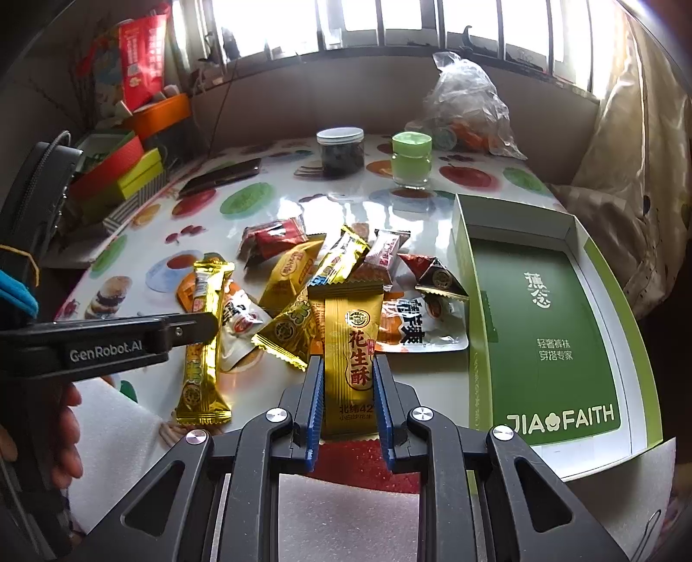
### Estimate the distance from the camera to the spot at pixel <350, 191>. Roughly is fine.
32cm

### What's the distance from my viewpoint to the spot at pixel <529, 308>? Roughly is fine.
17cm

### How far from the camera would you say the spot at pixel <314, 171> is? Roughly is fine.
38cm

### In three-dimensional space, how far apart are the spot at pixel <131, 415> and the spot at pixel <314, 171>? Roughly is fine.
39cm

### Camera distance of the spot at pixel <179, 174>? Roughly is fine.
52cm

### Please report the distance between the lens and the spot at pixel <420, 94>. Roughly is fine.
45cm

### What's the distance to the spot at pixel <131, 415> from the camera position? Roughly is fine.
14cm

